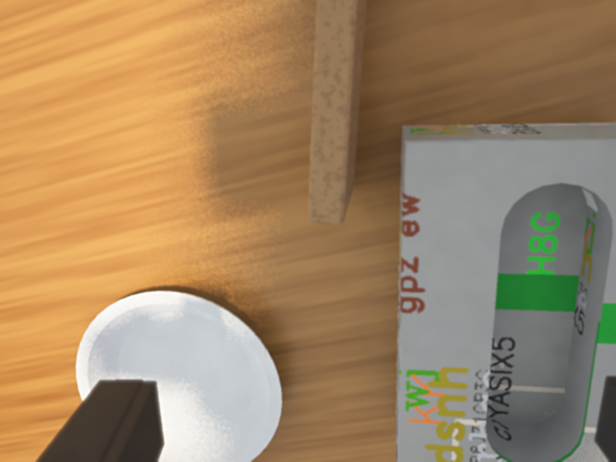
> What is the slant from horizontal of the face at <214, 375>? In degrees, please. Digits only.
0
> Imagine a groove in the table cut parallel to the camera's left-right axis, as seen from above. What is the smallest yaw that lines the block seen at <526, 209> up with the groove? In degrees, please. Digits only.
88
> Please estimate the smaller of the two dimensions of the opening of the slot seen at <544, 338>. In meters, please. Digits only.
0.025
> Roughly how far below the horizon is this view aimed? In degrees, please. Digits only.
70
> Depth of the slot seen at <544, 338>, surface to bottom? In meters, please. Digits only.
0.018
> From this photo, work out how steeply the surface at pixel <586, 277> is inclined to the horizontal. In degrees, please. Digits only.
90
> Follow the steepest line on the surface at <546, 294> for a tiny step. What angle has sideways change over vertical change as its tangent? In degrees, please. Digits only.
90
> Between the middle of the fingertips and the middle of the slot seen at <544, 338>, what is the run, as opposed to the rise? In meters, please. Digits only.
0.042
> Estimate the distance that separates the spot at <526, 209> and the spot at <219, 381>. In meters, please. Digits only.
0.115
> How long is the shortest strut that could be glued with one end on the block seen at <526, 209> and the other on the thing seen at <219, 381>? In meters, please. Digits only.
0.037
